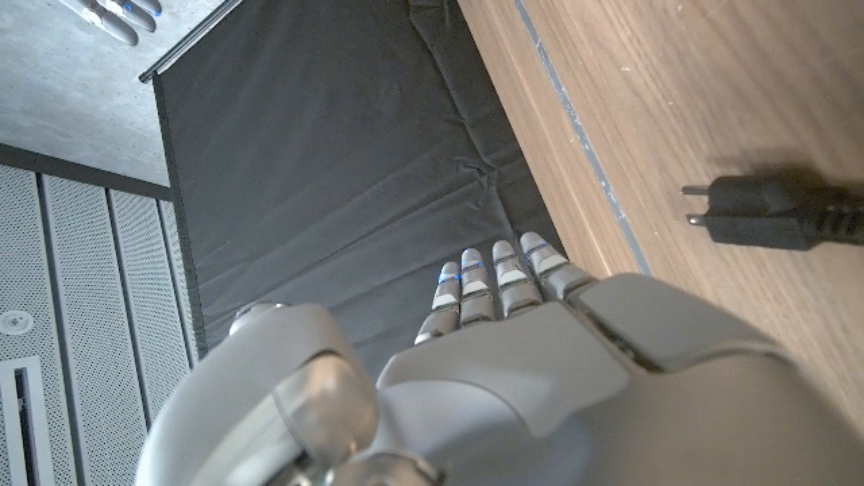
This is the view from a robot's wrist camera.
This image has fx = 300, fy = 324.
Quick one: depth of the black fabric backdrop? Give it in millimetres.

677 millimetres

